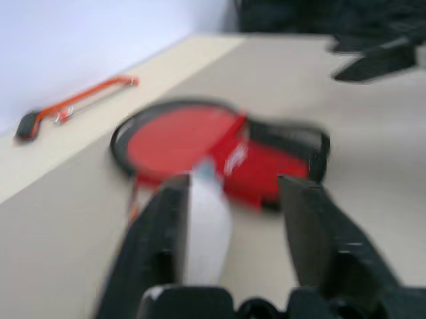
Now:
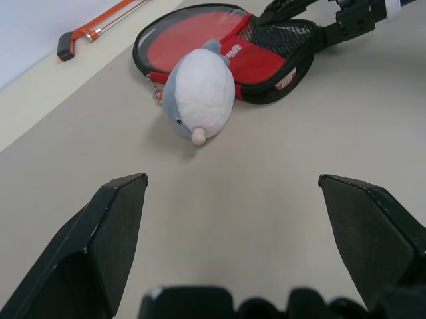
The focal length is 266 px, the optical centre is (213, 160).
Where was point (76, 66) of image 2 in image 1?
[37, 151]
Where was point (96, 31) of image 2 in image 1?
[66, 114]
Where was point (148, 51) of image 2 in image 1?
[128, 146]
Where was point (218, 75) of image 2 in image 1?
[222, 201]
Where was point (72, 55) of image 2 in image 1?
[33, 138]
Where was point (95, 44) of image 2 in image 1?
[63, 128]
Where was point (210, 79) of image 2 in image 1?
[213, 208]
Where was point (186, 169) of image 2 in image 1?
out of view
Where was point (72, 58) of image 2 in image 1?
[33, 141]
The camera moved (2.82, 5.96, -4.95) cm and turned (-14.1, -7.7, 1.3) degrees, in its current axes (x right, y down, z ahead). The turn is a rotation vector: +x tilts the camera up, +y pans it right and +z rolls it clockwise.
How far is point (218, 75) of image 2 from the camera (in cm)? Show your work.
In image 1: (222, 201)
Lens distortion: small
Without the rotation = (222, 201) rotated by (14.1, 7.7, -1.3) degrees = (258, 135)
Disparity in y = 135 − 75 = 60 px
Pixels from centre = 135 − 160 = -25 px
Depth = (focal length × move down − pixels from centre × move ahead) / disparity = (266 × 5.96 − (-25) × (-4.95)) / 60 = (1585.36 − 123.75) / 60 = 1461.61 / 60 = 24.4 cm
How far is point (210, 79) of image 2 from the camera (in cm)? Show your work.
In image 1: (213, 208)
Lens distortion: small
Without the rotation = (213, 208) rotated by (14.1, 7.7, -1.3) degrees = (249, 142)
Disparity in y = 142 − 79 = 63 px
Pixels from centre = 142 − 160 = -18 px
Depth = (focal length × move down − pixels from centre × move ahead) / disparity = (266 × 5.96 − (-18) × (-4.95)) / 63 = (1585.36 − 89.1) / 63 = 1496.26 / 63 = 23.8 cm
